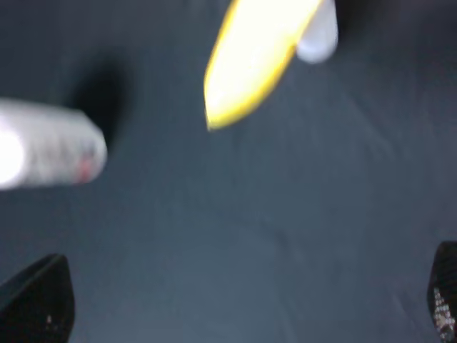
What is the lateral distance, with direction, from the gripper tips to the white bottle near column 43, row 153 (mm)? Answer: Left by 145 millimetres
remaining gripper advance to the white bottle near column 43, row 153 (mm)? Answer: 208 millimetres
